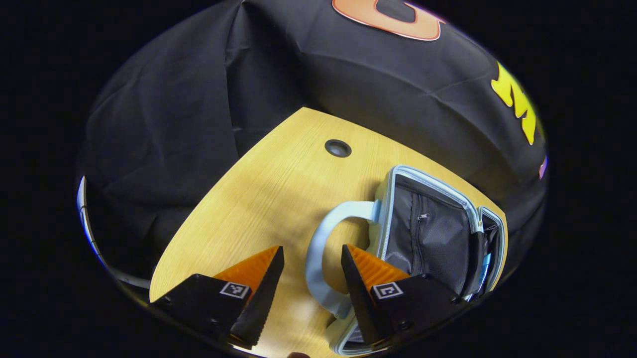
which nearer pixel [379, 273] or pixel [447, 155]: pixel [379, 273]
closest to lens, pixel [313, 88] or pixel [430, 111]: pixel [430, 111]
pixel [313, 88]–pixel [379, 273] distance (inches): 15.7
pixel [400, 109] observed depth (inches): 11.2
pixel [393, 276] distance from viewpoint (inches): 2.9
